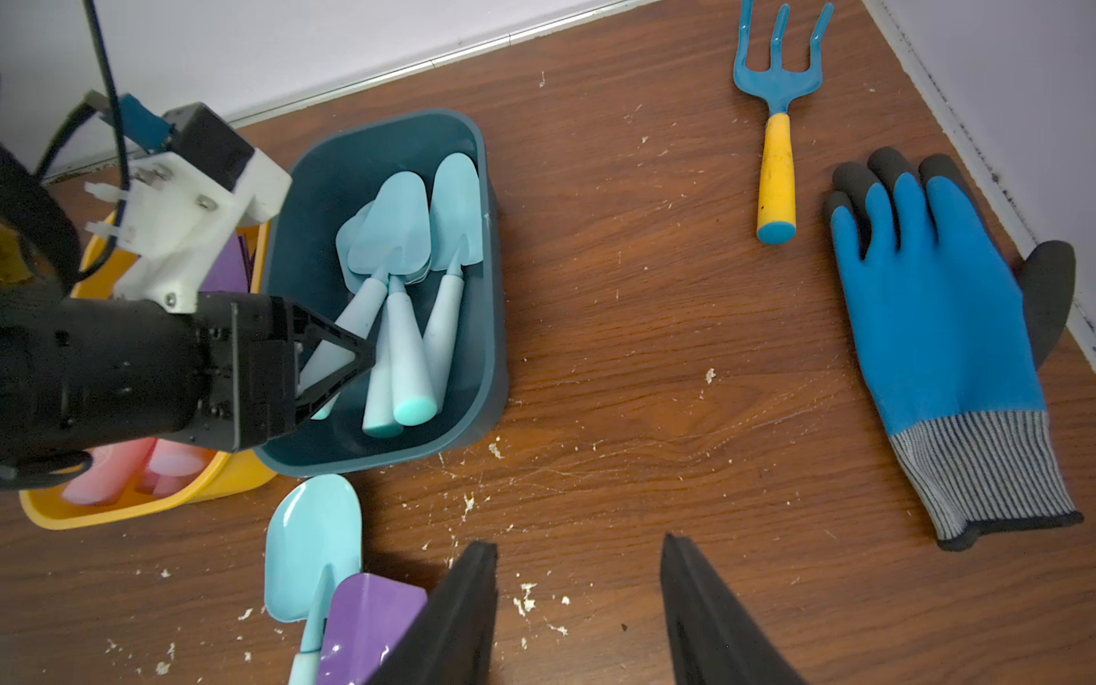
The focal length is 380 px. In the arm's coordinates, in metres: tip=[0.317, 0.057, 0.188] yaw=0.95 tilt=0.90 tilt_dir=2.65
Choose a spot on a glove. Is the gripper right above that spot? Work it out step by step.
Glove: at (937, 331)
Where the gripper would land: (612, 544)
Error right in the image ≈ 0.212 m
Error up in the image ≈ 0.117 m
Image right, in the arm's axes = (cos(yaw), sin(yaw)) = (cos(0.95), sin(0.95)) = (0.582, 0.813)
Image up, in the arm's axes = (-sin(yaw), cos(yaw)) = (-0.813, 0.582)
Move = error right · image right + error up · image up = 0.212 · (0.582, 0.813) + 0.117 · (-0.813, 0.582) = (0.028, 0.240) m
Goal = tip + move = (0.317, 0.057) + (0.028, 0.240) = (0.345, 0.297) m
Length of the move = √(0.028² + 0.240²) = 0.242 m
Lined up (within 0.02 m)? 0.242 ≥ 0.02, so no
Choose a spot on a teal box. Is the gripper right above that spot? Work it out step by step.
Teal box: at (495, 331)
Where the gripper would land: (612, 544)
Error right in the image ≈ -0.063 m
Error up in the image ≈ 0.111 m
Image right, in the arm's axes = (cos(yaw), sin(yaw)) = (cos(0.95), sin(0.95)) = (0.582, 0.813)
Image up, in the arm's axes = (-sin(yaw), cos(yaw)) = (-0.813, 0.582)
Move = error right · image right + error up · image up = -0.063 · (0.582, 0.813) + 0.111 · (-0.813, 0.582) = (-0.127, 0.013) m
Goal = tip + move = (0.317, 0.057) + (-0.127, 0.013) = (0.190, 0.070) m
Length of the move = √((-0.127)² + 0.013²) = 0.128 m
Lined up (within 0.02 m)? 0.128 ≥ 0.02, so no
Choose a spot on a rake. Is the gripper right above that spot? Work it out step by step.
Rake: at (774, 119)
Where the gripper would land: (612, 544)
Error right in the image ≈ 0.146 m
Error up in the image ≈ 0.296 m
Image right, in the arm's axes = (cos(yaw), sin(yaw)) = (cos(0.95), sin(0.95)) = (0.582, 0.813)
Image up, in the arm's axes = (-sin(yaw), cos(yaw)) = (-0.813, 0.582)
Move = error right · image right + error up · image up = 0.146 · (0.582, 0.813) + 0.296 · (-0.813, 0.582) = (-0.156, 0.291) m
Goal = tip + move = (0.317, 0.057) + (-0.156, 0.291) = (0.161, 0.348) m
Length of the move = √((-0.156)² + 0.291²) = 0.330 m
Lined up (within 0.02 m)? 0.330 ≥ 0.02, so no
